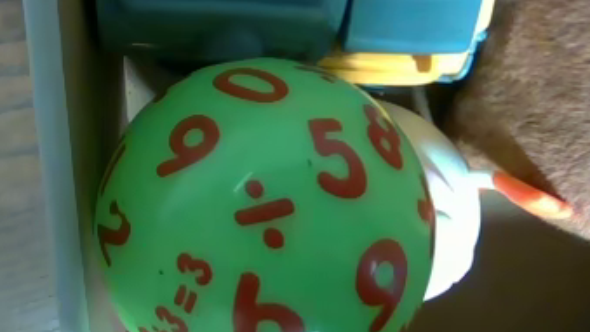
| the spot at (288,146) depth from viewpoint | 9.4cm |
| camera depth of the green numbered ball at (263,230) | 9.1cm |
